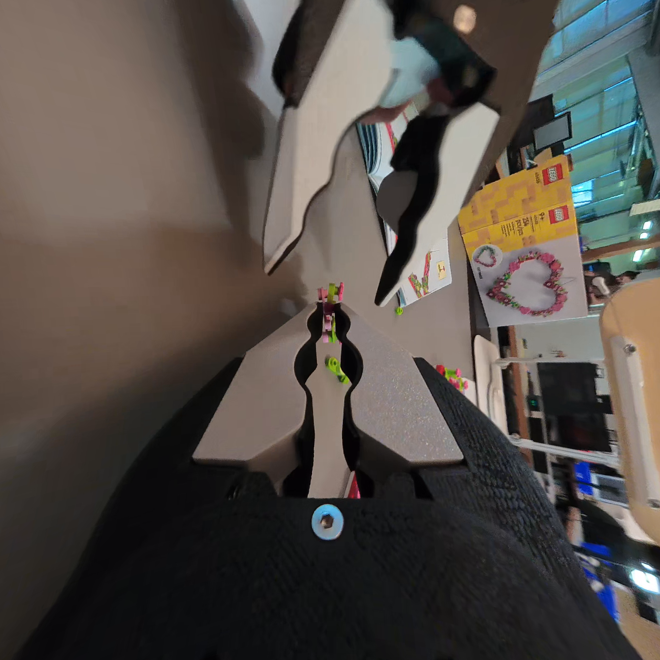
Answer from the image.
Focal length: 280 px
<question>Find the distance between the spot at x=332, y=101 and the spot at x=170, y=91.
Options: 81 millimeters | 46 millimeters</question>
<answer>81 millimeters</answer>
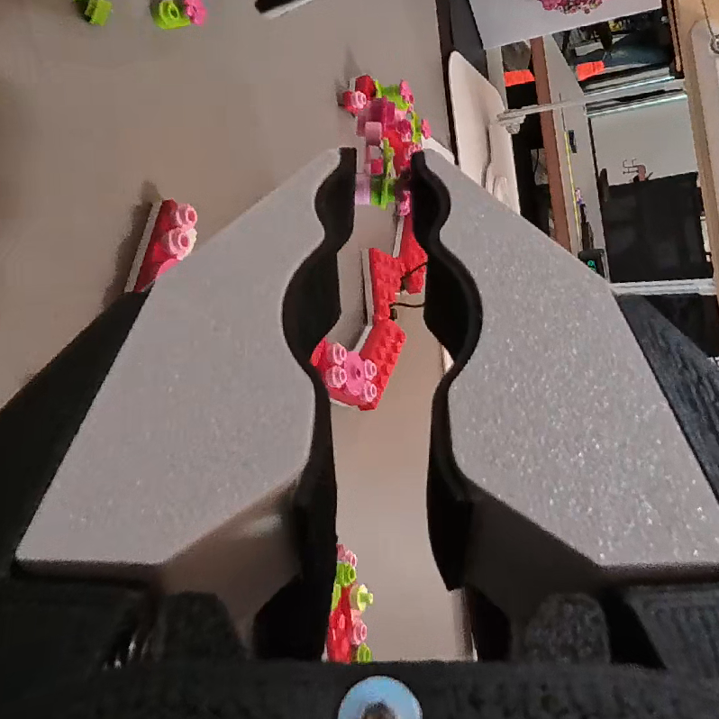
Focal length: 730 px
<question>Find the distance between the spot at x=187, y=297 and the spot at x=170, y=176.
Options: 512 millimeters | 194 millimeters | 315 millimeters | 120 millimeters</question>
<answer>120 millimeters</answer>
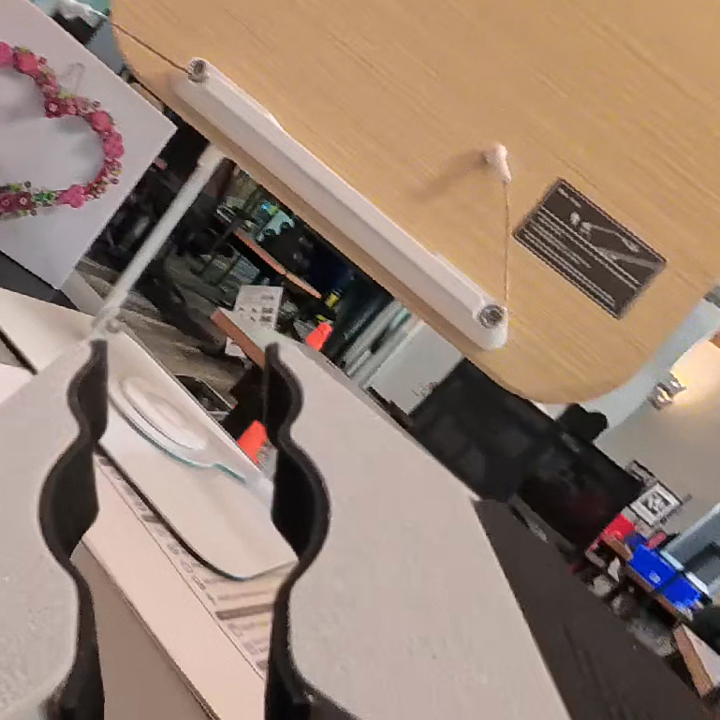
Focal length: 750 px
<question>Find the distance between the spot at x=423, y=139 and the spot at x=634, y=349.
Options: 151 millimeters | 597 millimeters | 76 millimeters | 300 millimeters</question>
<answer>151 millimeters</answer>
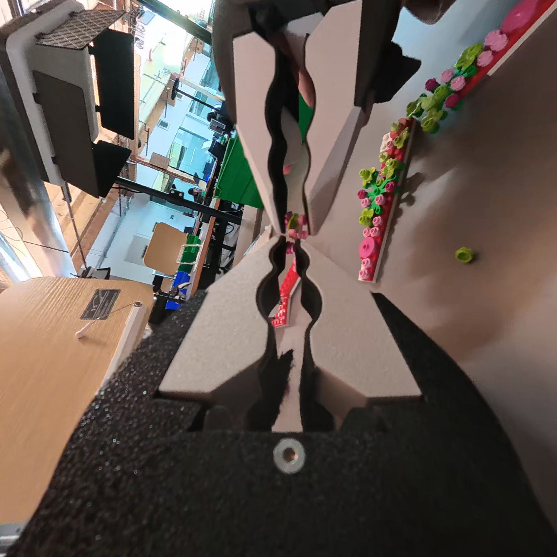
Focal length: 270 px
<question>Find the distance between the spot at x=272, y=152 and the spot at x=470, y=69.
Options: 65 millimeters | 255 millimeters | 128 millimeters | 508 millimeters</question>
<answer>128 millimeters</answer>
